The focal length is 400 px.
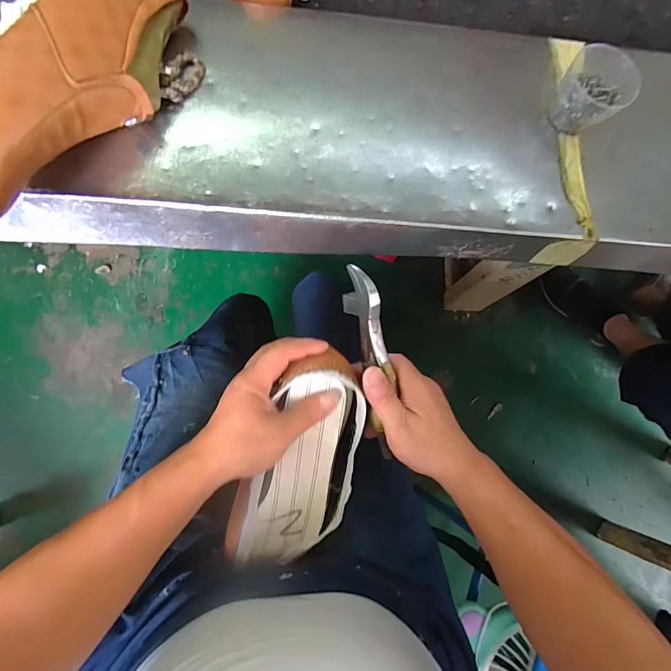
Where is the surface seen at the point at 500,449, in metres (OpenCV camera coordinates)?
(0.419, 0.289, 1.023)

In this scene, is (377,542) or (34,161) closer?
(34,161)

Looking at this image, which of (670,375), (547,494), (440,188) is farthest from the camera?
(547,494)

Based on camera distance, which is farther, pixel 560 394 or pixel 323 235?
pixel 560 394

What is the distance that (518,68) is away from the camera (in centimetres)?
40.7

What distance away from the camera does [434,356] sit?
1.063 meters

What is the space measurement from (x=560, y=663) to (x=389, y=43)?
559 mm

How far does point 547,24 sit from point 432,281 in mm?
620

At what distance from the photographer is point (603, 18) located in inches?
19.06

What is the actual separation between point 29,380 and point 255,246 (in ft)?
2.884

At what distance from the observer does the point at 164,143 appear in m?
0.367

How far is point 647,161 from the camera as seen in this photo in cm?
40.6

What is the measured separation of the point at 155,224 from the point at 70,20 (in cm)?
14.9

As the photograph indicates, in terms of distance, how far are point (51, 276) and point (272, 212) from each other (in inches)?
37.08

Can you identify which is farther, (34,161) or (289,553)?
(289,553)

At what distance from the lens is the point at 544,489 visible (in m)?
1.018

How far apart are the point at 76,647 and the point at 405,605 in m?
0.288

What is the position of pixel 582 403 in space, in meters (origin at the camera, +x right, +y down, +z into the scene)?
(0.648, 0.178, 1.057)

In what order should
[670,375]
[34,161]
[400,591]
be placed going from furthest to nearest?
[670,375], [400,591], [34,161]

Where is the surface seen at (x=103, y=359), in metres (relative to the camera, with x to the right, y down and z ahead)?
(-0.569, 0.058, 0.990)

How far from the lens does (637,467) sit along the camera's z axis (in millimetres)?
1040

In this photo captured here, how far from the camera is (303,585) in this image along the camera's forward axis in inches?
16.64

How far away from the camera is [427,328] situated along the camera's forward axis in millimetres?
1062
